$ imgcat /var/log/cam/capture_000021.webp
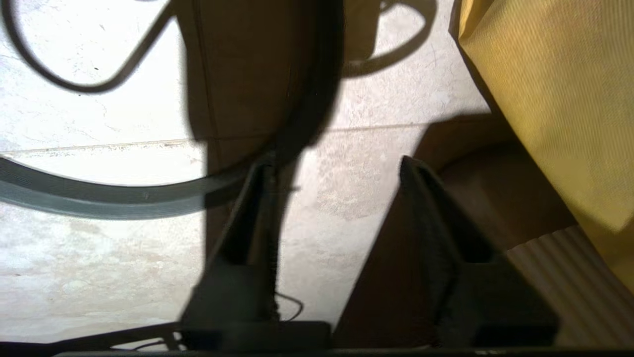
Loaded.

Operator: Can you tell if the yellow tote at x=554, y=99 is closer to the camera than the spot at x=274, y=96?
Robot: Yep
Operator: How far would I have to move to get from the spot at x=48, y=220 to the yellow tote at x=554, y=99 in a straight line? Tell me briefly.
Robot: They're about 366 millimeters apart.
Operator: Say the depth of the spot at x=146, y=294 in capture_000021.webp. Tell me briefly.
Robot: It's 383 millimeters away.
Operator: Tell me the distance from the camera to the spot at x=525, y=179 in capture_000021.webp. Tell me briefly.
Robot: I'd estimate 270 millimeters.
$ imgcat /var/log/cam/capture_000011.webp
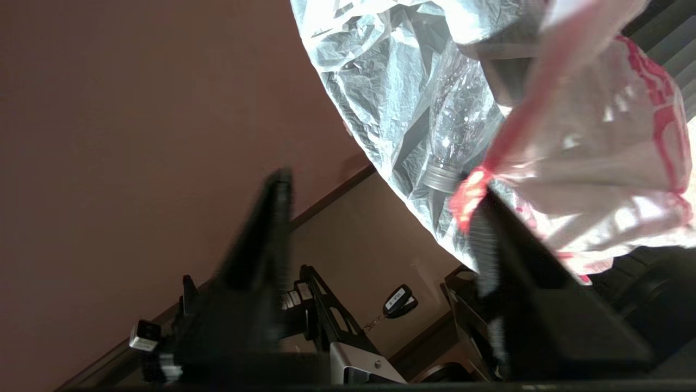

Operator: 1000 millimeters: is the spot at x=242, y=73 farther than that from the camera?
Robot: Nope
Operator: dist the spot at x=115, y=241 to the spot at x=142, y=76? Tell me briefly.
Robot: Around 342 millimeters.
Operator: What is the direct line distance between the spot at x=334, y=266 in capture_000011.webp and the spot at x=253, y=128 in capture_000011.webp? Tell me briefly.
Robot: approx 432 millimeters
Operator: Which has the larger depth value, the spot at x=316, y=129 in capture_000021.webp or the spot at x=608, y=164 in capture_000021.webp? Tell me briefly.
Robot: I think the spot at x=316, y=129 in capture_000021.webp.
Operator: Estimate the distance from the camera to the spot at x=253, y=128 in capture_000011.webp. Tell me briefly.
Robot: That's 709 millimeters.
